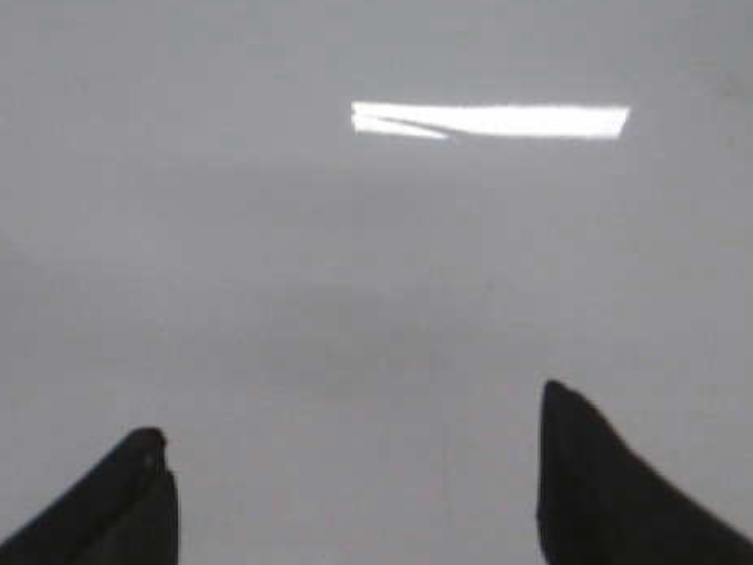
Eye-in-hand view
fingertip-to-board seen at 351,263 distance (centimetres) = 25
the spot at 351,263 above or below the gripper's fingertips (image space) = above
